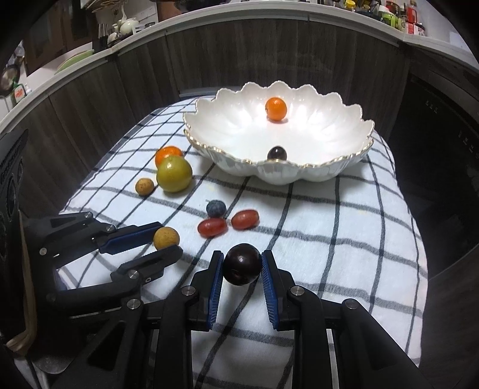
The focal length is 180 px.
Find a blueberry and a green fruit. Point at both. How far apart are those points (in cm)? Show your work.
Blueberry: at (215, 208), depth ≈ 20.0 cm
Green fruit: at (175, 172), depth ≈ 21.0 cm
Gap in the image plane ≈ 6.7 cm
Depth gap = 21.0 − 20.0 = 1.0 cm
Total distance = √(gap in the image plane² + depth gap²) = √(6.7² + 1.0²) = 6.8 cm
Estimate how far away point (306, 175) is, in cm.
17.8
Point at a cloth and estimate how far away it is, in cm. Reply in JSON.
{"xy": [346, 237], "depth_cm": 17.1}
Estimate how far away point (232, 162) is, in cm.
17.9
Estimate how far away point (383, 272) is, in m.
0.137
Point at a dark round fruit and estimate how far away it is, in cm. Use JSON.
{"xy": [243, 264], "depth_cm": 10.6}
